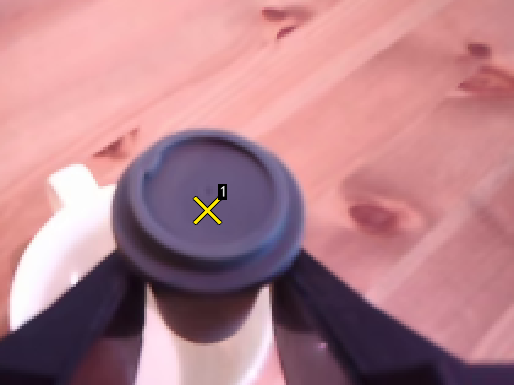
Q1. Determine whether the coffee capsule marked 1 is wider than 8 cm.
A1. no

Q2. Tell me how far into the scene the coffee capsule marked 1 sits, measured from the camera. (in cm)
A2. 10.8

